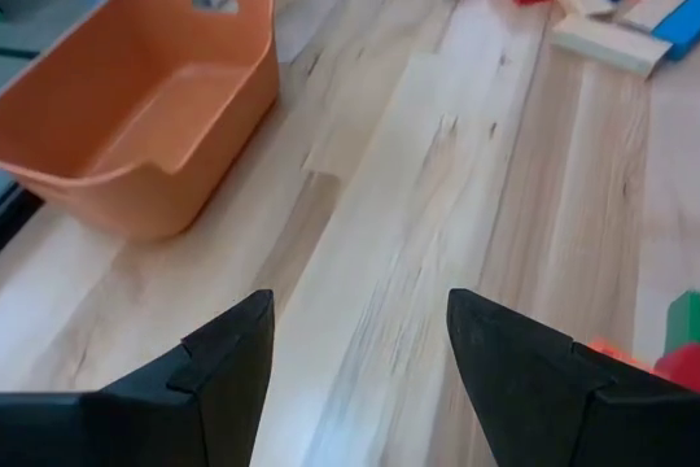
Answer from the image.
Suppose scene points in front of the lens get negative z values. Which object's z is the maximum of the two, the blue block @ (685,26) or the green block @ (699,322)?
The green block.

If the green block @ (699,322) were slid right in the camera's view with the gripper held still, would the two get closer?
No.

Would the green block @ (699,322) take up less of the picture if it were relocated to the blue block @ (685,26)'s position?
Yes.

If the frame stays fixed, which way must the picture move to put the blue block @ (685,26) in the centre, left or right?
Left.

Is the pixel column number of the green block @ (699,322) higher than that of the image's centre column?
Yes.

